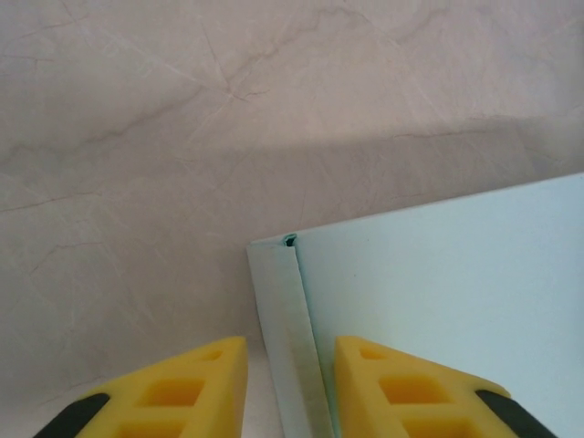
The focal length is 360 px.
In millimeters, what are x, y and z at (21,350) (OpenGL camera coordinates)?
(-77, -38, -103)

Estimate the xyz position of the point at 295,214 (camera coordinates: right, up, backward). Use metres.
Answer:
(0.003, 0.002, -0.137)

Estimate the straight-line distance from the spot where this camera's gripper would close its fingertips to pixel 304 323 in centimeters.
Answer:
0.9

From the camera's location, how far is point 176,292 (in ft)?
0.392

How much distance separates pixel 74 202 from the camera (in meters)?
0.111

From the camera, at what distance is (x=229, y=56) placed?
0.440ft

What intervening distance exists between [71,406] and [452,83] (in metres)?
0.189

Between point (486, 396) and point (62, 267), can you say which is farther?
point (62, 267)

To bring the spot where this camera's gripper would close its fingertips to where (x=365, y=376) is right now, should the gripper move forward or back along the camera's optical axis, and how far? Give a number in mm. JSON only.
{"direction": "back", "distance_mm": 24}

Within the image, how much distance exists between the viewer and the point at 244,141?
13.3cm

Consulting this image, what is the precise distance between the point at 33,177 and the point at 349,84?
0.398ft

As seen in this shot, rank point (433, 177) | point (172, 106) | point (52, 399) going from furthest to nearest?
point (433, 177) → point (172, 106) → point (52, 399)

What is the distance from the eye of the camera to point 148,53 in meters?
0.124

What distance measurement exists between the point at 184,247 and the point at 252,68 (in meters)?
0.072

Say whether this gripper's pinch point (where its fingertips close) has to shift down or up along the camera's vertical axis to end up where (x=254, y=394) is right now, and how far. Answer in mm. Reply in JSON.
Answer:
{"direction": "down", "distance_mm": 26}

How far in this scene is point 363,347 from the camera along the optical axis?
82mm

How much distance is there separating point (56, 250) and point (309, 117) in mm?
101

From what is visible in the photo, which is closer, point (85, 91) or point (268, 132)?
point (85, 91)

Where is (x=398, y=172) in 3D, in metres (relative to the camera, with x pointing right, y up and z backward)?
(0.049, 0.021, -0.156)

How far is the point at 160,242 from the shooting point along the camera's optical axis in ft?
0.391

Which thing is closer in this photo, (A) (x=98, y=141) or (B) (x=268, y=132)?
(A) (x=98, y=141)

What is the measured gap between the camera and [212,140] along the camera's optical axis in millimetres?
129

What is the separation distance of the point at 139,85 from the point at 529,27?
0.209m

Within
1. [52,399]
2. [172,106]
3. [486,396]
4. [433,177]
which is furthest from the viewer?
[433,177]

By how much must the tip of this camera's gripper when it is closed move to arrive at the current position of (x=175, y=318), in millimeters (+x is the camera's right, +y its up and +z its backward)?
(-38, 2, -26)

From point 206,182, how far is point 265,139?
0.093ft

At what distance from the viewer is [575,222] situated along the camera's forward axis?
0.470ft
